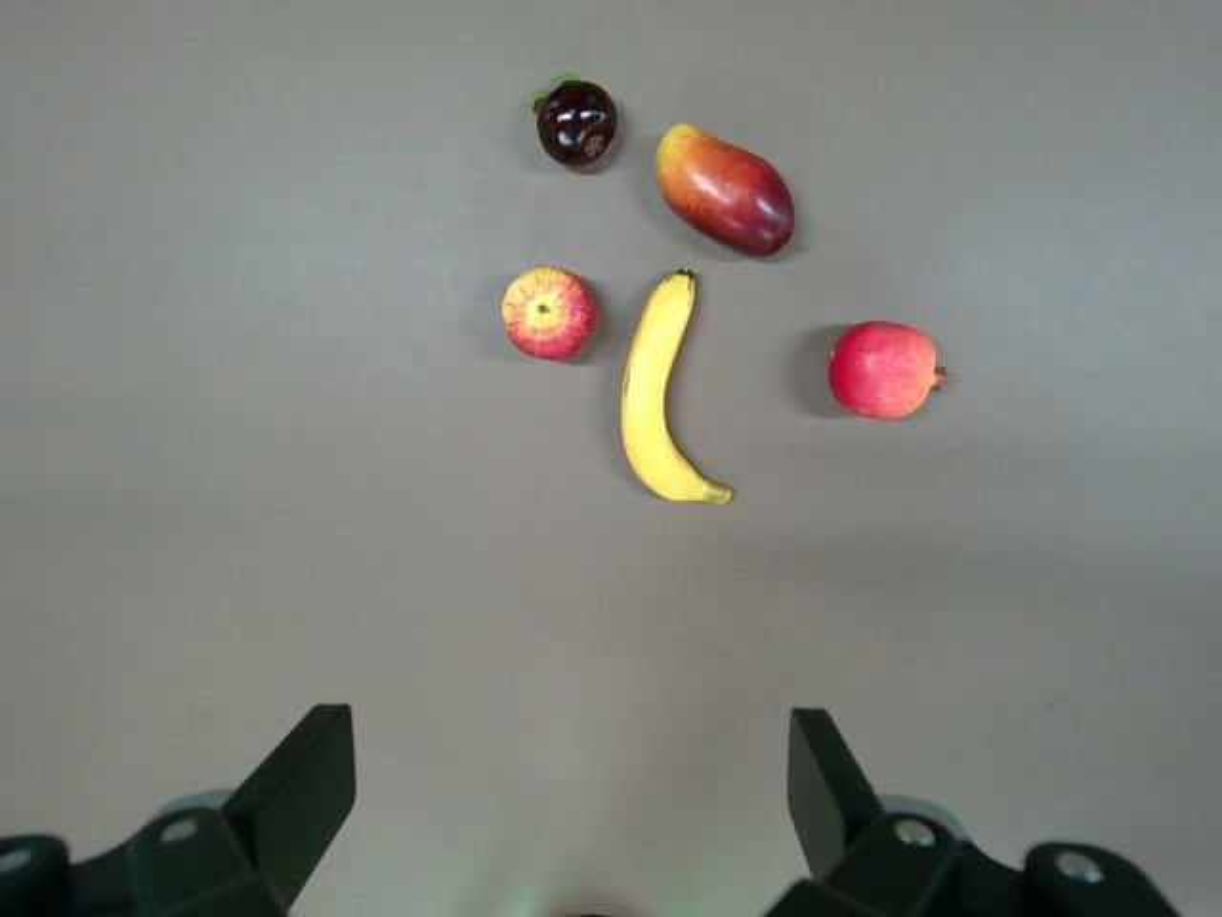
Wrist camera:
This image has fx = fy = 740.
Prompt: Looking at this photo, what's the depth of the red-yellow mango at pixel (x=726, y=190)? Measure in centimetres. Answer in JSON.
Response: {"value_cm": 54.0}

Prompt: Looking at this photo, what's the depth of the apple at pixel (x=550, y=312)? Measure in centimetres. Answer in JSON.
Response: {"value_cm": 55.6}

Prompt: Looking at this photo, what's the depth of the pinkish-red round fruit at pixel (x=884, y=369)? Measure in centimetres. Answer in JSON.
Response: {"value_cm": 53.8}

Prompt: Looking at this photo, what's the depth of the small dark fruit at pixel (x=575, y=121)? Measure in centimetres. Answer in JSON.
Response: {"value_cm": 54.3}

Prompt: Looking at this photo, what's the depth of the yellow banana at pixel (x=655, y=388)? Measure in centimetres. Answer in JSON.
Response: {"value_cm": 58.8}

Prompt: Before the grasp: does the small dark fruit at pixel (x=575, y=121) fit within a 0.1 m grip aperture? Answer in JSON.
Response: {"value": true}

